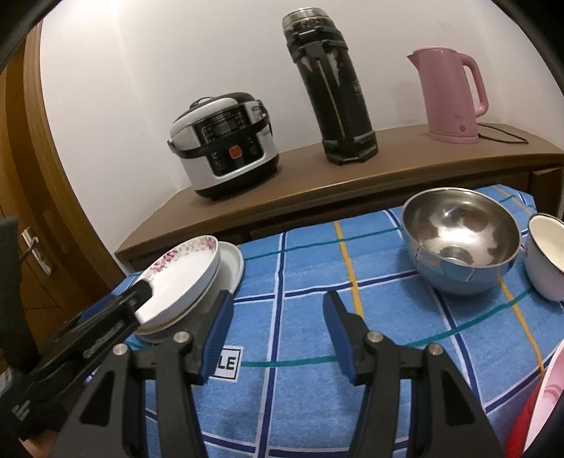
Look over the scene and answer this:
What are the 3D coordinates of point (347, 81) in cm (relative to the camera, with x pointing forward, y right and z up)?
(28.7, 12.6, 28.1)

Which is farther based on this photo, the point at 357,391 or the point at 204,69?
the point at 204,69

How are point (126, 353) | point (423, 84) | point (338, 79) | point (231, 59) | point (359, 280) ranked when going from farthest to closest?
point (231, 59), point (423, 84), point (338, 79), point (359, 280), point (126, 353)

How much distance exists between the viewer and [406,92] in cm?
47.9

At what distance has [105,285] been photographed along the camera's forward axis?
403mm

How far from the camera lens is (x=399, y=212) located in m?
0.267

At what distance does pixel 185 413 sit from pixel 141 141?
797 millimetres

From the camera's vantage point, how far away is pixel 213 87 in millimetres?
551

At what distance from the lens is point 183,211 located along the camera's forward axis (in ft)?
1.578

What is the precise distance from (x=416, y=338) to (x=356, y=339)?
10.8 cm

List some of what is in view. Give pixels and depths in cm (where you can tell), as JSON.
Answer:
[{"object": "black flask", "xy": [335, 94], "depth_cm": 28.7}, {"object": "steel bowl", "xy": [461, 240]}, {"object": "white cup", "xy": [546, 257]}, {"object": "brown cabinet", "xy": [352, 176], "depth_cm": 30.9}, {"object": "pink kettle", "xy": [451, 94]}, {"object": "top plate", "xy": [183, 278], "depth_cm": 30.8}]

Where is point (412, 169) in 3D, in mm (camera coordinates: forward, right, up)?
(273, 213, 110)

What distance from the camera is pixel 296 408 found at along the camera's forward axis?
122mm

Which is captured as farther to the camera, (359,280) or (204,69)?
(204,69)

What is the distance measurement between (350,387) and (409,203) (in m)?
0.174

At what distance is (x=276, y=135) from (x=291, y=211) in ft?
1.363

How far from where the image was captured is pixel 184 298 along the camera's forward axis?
0.661ft

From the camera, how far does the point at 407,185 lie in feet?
0.949
